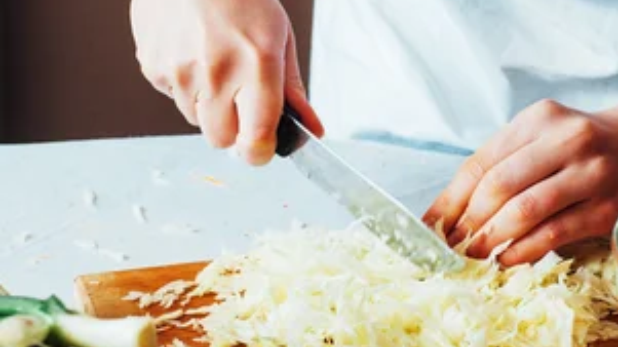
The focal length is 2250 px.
<question>How much is the distance from the pile of grated vegetable at (405, 325) to the knife at (364, 198)?
A: 0.8ft
B: 0.2ft
C: 0.4ft</question>
<answer>C: 0.4ft</answer>
<question>Give the 3D distance separating the spot at pixel (551, 52) and the spot at pixel (432, 35).
A: 0.3ft
B: 0.6ft</question>
<answer>A: 0.3ft</answer>
<question>Distance of the pile of grated vegetable at (405, 325) from the lens?
A: 4.3ft
B: 6.7ft
C: 10.3ft</question>
<answer>A: 4.3ft</answer>
<question>depth of the knife
A: 2.5ft
B: 4.6ft</question>
<answer>B: 4.6ft</answer>
<question>The spot at pixel (25, 165) from the spot at pixel (428, 60), distance?
A: 0.6ft
B: 1.0ft
C: 1.7ft
D: 0.3ft</question>
<answer>B: 1.0ft</answer>
<question>What's the range from the camera to the spot at pixel (432, 35)?
A: 0.6ft
B: 2.6ft
C: 1.3ft
D: 5.3ft</question>
<answer>D: 5.3ft</answer>
